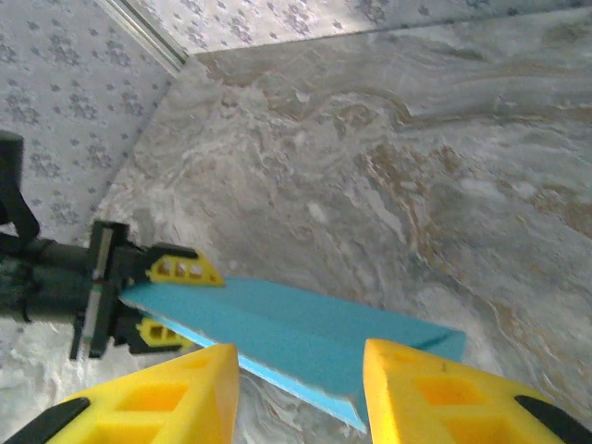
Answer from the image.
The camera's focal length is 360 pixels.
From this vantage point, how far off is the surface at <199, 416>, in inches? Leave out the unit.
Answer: 2.4
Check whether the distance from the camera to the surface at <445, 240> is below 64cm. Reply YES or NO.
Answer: YES
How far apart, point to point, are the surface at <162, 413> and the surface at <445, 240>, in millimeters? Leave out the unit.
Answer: 284
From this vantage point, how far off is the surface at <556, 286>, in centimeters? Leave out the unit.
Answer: 25.0
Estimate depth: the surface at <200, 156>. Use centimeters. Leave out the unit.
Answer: 53.5
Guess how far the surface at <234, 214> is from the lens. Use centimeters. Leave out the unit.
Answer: 44.5
